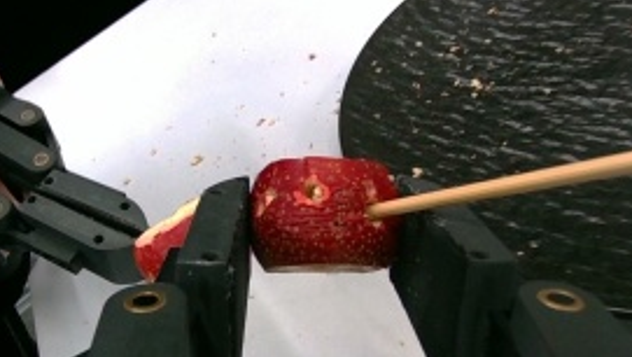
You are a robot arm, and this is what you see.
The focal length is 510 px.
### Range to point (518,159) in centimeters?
18.6

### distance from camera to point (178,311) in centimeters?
6.4

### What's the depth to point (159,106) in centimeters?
34.3

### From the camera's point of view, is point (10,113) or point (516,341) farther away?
point (10,113)

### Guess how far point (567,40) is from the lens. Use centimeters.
21.6

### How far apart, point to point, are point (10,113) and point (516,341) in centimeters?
17.6

